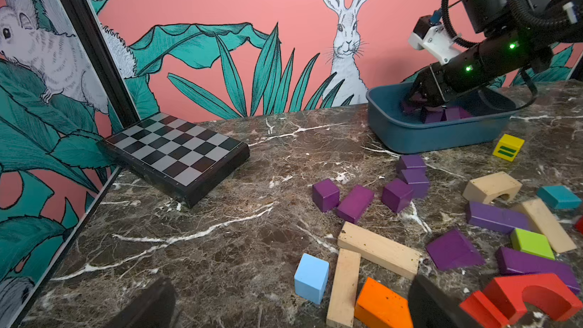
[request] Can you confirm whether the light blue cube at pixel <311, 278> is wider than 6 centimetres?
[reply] No
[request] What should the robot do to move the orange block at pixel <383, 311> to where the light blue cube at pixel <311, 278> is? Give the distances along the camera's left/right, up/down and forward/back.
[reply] 6.3 centimetres left / 1.5 centimetres up / 2.6 centimetres forward
